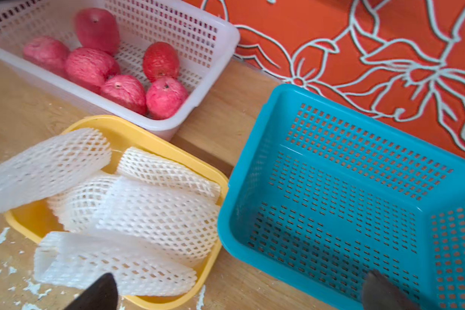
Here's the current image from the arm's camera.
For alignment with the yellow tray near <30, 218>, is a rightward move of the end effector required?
nope
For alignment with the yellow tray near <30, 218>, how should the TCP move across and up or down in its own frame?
left by 246 mm, down by 116 mm
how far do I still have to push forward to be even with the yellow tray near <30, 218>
159 mm
